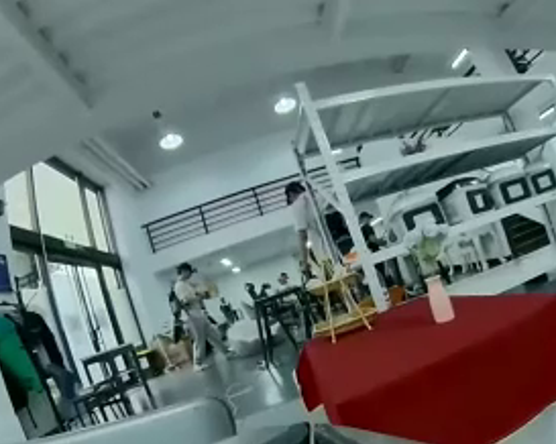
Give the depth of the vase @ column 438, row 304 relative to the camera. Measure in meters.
about 0.766 m
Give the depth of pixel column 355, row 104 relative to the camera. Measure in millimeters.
about 1694 mm
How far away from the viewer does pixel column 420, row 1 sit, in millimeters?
about 2222 mm
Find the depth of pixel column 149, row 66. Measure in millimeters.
about 2251 mm
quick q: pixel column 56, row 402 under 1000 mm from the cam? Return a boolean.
false
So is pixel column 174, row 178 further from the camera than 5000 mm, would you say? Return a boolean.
true
